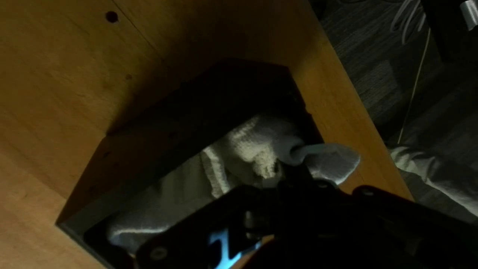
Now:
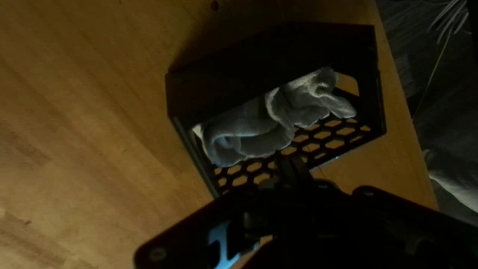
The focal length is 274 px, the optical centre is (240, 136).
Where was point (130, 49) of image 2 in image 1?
[11, 77]
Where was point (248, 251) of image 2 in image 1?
on the gripper
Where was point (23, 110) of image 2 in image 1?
out of view
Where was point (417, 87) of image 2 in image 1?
[404, 92]
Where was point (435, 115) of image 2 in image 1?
[427, 119]
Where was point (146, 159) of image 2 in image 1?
[55, 203]
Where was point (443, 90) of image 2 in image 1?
[431, 92]
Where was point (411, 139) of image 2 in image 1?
[377, 151]
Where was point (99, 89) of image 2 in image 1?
out of view
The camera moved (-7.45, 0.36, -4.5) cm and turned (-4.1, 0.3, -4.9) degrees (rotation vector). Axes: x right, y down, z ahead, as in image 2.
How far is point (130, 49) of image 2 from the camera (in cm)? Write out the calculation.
Same point in image 1: (11, 77)
Lens distortion: small
Without the rotation = (11, 77) rotated by (4.1, -0.3, 4.9) degrees = (11, 36)
Disparity in x = 11 − 130 = -119 px
Pixels from centre = 11 − 240 = -229 px
Depth = (focal length × move right − pixels from centre × move ahead) / disparity = (274 × (-7.45) − (-229) × (-4.5)) / (-119) = (-2041.3 − 1030.5) / (-119) = -3071.8 / (-119) = 25.8 cm
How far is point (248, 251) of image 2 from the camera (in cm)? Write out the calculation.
Same point in image 1: it moves with the camera, so can't triangulate
Depth by eye ≈ 12.1 cm
